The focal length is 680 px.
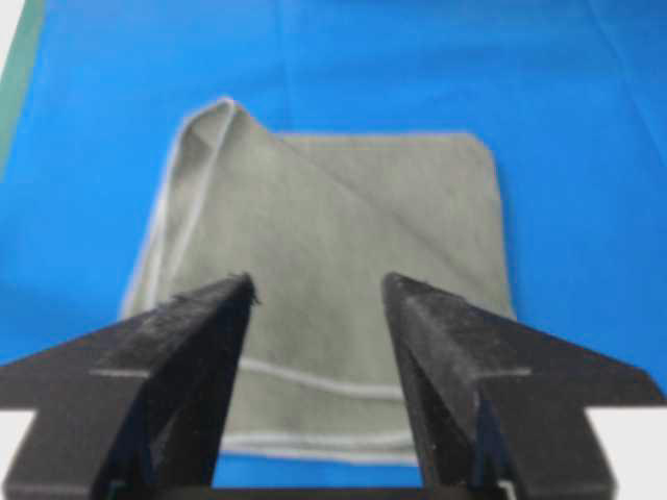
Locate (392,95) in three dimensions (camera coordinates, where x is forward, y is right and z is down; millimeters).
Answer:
(543, 51, -132)

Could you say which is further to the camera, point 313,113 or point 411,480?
point 313,113

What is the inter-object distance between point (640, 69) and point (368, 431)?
381mm

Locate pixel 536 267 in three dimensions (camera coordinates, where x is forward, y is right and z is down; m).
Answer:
(0.453, 0.138, 0.005)

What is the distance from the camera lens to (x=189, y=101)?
21.27 inches

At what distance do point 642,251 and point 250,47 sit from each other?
1.145ft

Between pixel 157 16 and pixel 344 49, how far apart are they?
0.557 feet

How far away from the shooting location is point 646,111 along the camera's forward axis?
0.527 metres

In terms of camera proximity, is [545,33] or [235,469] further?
[545,33]

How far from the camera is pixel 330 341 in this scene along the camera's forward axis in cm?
42.1

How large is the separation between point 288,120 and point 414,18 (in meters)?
0.161

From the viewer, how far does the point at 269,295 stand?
1.447ft

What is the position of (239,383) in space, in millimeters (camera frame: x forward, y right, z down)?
(409, -54, 75)

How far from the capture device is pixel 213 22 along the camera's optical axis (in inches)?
23.32

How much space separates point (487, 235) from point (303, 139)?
15.5cm

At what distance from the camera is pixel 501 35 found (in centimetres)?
57.7

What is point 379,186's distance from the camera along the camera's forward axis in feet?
1.594

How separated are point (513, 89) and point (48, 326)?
39.0cm

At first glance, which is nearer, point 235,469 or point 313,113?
point 235,469

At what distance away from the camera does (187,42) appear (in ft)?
1.896

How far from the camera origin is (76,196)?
0.487 metres
